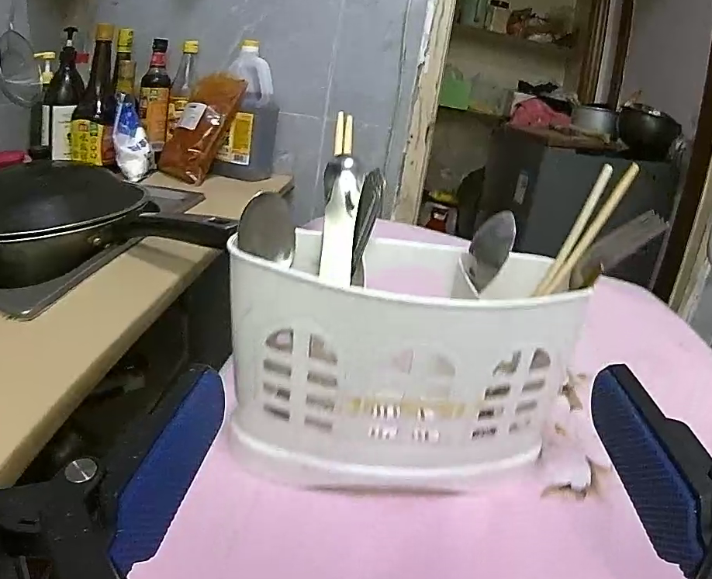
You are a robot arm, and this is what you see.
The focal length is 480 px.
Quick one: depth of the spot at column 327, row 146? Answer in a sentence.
The spot at column 327, row 146 sits about 89.1 cm away.
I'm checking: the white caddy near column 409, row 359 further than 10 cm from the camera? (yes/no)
yes
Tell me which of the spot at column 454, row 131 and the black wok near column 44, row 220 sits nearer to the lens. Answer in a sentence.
Pretty sure it's the black wok near column 44, row 220.
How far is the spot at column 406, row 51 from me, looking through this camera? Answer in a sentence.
It's roughly 80.7 cm from the lens.
